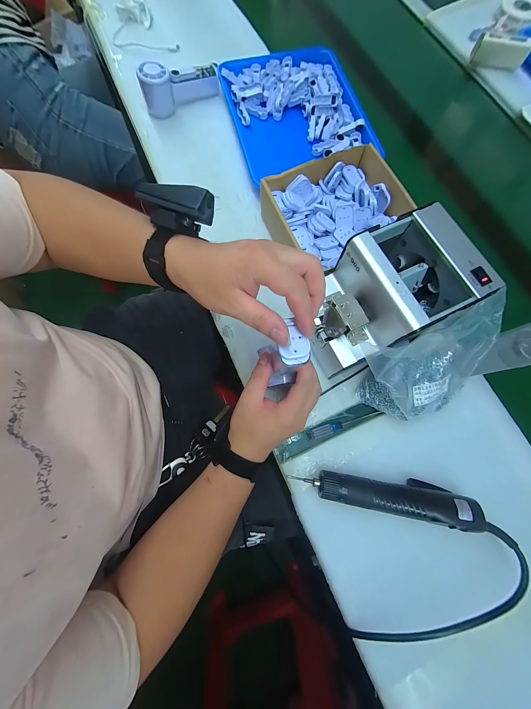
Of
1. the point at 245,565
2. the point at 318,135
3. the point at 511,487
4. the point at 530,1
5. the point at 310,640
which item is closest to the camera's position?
the point at 511,487

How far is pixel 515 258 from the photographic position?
484 millimetres

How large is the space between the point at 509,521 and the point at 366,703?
79.1 centimetres

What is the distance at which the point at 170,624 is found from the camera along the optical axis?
0.841ft

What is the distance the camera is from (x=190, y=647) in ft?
3.024

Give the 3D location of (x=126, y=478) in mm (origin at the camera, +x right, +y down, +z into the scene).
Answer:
(-154, 137, 270)

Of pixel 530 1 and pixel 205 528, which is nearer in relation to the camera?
pixel 205 528

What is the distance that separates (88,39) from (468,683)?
2.008 meters

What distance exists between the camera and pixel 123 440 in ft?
0.925

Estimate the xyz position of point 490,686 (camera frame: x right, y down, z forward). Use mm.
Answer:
(263, 387, 285)

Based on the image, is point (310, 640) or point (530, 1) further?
point (310, 640)

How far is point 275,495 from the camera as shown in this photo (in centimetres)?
40.8

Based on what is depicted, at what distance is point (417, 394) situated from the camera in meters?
0.308

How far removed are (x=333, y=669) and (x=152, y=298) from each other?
1195mm

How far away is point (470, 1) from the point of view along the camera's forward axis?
61.4 centimetres

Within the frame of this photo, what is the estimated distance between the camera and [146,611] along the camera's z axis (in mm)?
250

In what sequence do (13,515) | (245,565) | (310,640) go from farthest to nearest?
(245,565) > (310,640) > (13,515)

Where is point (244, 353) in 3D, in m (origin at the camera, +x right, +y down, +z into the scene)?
(-0.033, -0.002, 0.381)

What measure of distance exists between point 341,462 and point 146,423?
0.269m

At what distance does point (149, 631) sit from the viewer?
247mm

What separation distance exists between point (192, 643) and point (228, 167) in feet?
5.093

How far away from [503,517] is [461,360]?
202 mm
